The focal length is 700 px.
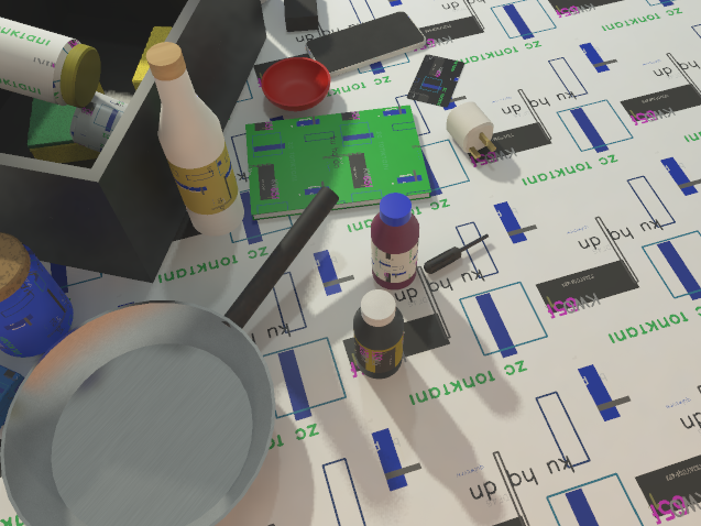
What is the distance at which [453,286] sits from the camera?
0.738m

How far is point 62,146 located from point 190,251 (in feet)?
0.677

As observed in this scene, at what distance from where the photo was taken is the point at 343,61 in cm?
91.9

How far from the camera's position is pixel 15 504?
59.2 centimetres

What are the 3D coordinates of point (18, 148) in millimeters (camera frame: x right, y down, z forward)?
(-403, -140, 865)

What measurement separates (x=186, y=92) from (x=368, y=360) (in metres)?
0.293

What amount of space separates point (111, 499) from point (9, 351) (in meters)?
0.187

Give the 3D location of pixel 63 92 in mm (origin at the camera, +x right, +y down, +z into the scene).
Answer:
(-291, -172, 721)

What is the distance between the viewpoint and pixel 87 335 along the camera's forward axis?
0.685m

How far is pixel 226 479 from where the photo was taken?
2.087 ft

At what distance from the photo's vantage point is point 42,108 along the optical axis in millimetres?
849

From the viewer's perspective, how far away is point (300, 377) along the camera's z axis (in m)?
0.690

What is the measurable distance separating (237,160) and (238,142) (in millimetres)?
28

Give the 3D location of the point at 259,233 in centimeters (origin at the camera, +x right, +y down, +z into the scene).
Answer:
(-10.1, -3.2, 78.5)

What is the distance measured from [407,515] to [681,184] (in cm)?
49.0

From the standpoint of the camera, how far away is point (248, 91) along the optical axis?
0.907 metres

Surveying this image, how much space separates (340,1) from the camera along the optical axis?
997 mm

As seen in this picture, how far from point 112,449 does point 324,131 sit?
0.427 meters
